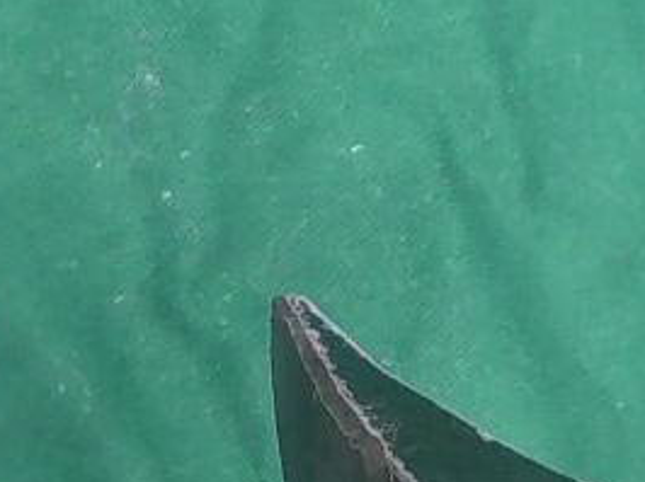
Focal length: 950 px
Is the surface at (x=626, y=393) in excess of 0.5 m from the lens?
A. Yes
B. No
B
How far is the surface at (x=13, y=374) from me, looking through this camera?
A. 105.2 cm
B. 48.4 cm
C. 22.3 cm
C
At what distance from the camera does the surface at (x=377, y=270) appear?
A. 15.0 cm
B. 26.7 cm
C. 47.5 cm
B
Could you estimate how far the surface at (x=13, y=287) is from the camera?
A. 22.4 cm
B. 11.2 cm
A
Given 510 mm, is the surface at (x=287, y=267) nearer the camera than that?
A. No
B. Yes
B
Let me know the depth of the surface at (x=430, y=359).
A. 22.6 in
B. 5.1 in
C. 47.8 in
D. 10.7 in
D
